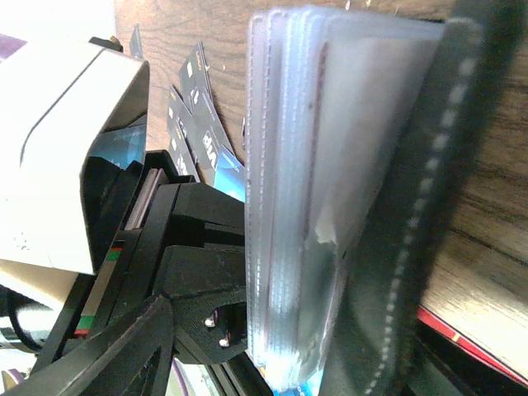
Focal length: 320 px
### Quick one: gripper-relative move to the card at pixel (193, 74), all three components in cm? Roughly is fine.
left: 6, up: 5 and forward: 21

